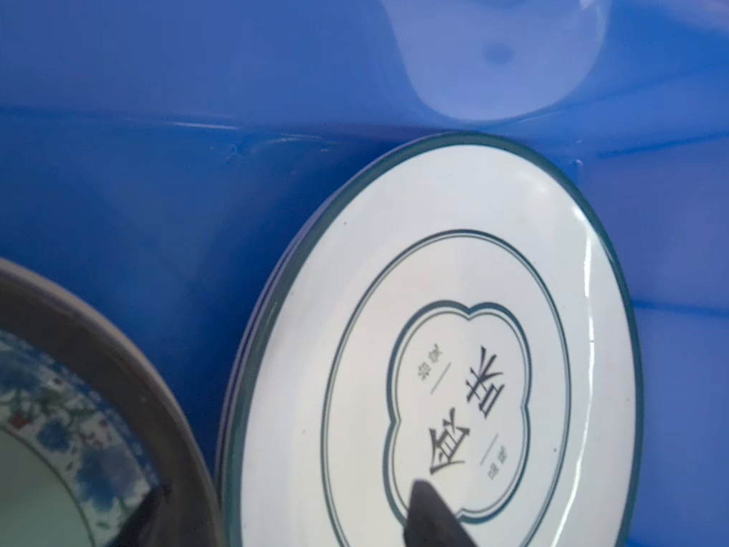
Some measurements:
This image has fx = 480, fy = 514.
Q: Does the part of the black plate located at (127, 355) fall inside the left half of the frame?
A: Yes
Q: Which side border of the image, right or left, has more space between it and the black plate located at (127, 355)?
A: Right
